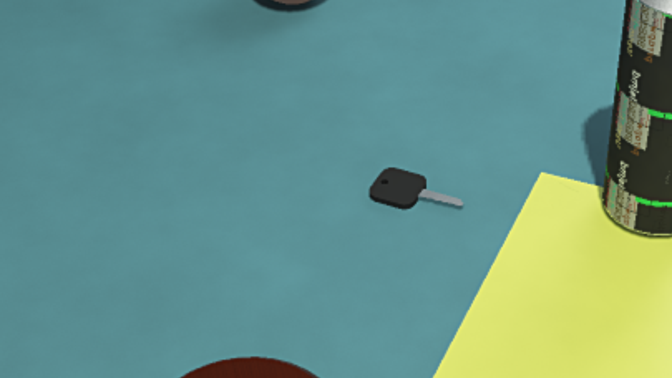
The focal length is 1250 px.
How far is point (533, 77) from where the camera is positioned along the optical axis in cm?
72.9

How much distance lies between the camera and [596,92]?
0.715m

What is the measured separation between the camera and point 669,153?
1.905ft

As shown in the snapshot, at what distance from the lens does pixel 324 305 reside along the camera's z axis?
596 mm

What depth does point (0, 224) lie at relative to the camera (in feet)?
2.147

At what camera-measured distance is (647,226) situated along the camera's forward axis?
0.612 metres

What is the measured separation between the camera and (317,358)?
22.45 inches

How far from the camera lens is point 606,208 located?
2.064 ft

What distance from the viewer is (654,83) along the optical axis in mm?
560
